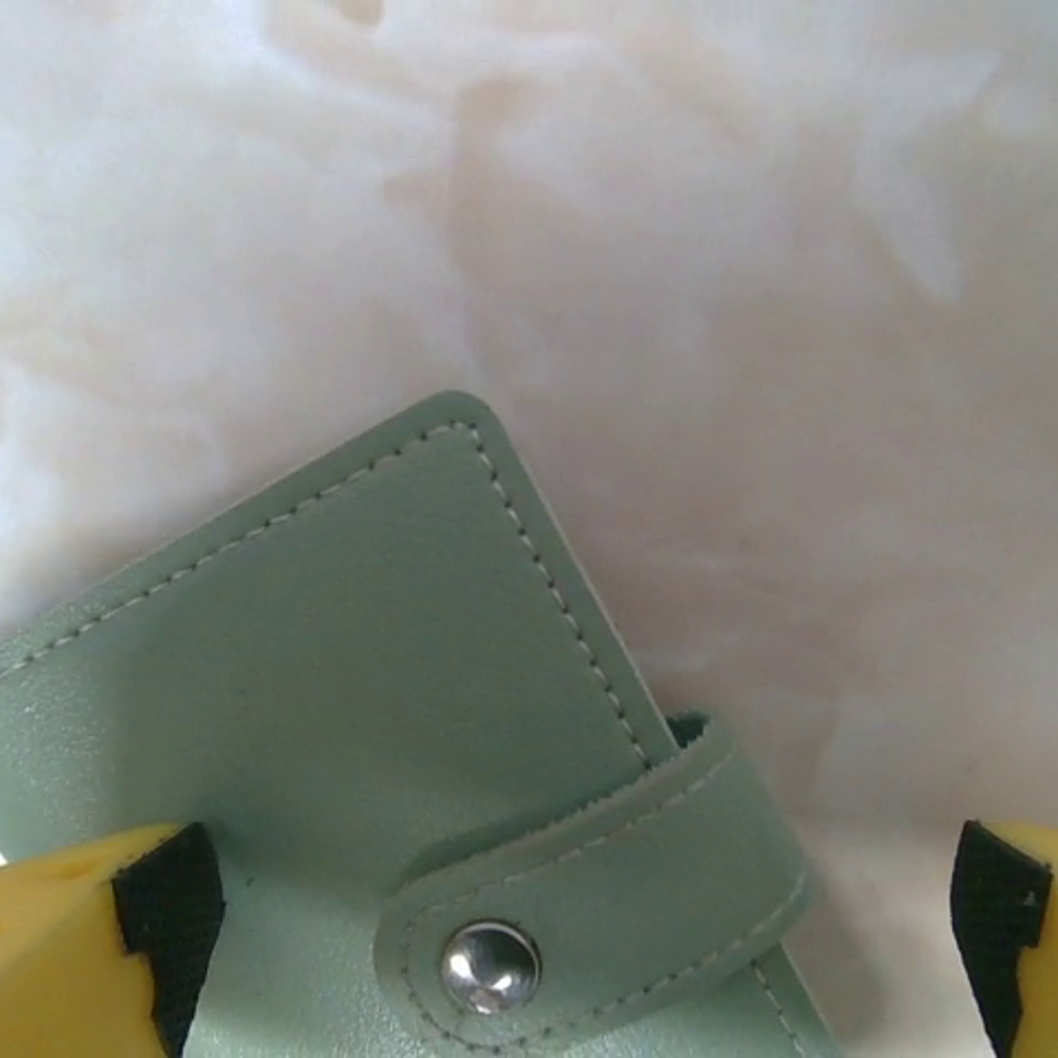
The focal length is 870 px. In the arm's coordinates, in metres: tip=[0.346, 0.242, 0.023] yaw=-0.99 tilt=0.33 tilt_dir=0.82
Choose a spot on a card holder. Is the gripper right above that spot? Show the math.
Card holder: at (362, 728)
Where the gripper would land: (588, 866)
Gap right in the image ≈ -0.025 m
Gap up in the image ≈ 0.015 m
Image right, in the arm's axes = (cos(yaw), sin(yaw)) = (cos(-0.99), sin(-0.99)) = (0.549, -0.836)
Image up, in the arm's axes = (-sin(yaw), cos(yaw)) = (0.836, 0.549)
Move = gap right × image right + gap up × image up = -0.025 × (0.549, -0.836) + 0.015 × (0.836, 0.549) = (-0.001, 0.029) m
Goal = tip + move = (0.346, 0.242) + (-0.001, 0.029) = (0.345, 0.271) m
Distance to move = √((-0.001)² + 0.029²) = 0.029 m
Lined up (within 0.02 m)? 0.029 ≥ 0.02, so no
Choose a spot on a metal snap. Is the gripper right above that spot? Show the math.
Metal snap: at (490, 966)
Where the gripper would land: (588, 866)
Gap right in the image ≈ -0.010 m
Gap up in the image ≈ -0.010 m
Image right, in the arm's axes = (cos(yaw), sin(yaw)) = (cos(-0.99), sin(-0.99)) = (0.549, -0.836)
Image up, in the arm's axes = (-sin(yaw), cos(yaw)) = (0.836, 0.549)
Move = gap right × image right + gap up × image up = -0.010 × (0.549, -0.836) + (-0.010) × (0.836, 0.549) = (-0.014, 0.003) m
Goal = tip + move = (0.346, 0.242) + (-0.014, 0.003) = (0.332, 0.245) m
Distance to move = √((-0.014)² + 0.003²) = 0.014 m
Lined up (within 0.02 m)? 0.014 < 0.02, so yes
